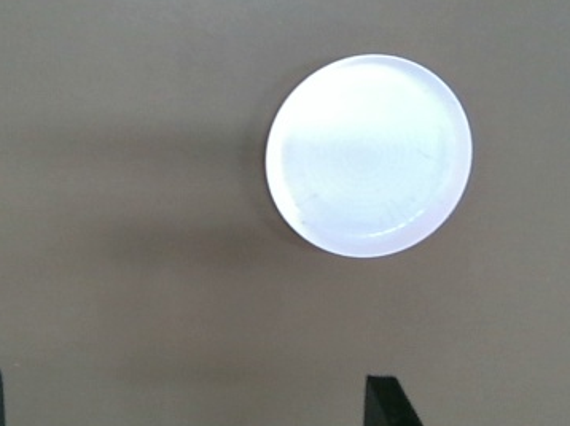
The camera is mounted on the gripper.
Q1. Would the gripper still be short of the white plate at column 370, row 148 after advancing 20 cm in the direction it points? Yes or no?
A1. yes

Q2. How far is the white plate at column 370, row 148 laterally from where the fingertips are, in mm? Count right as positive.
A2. +142

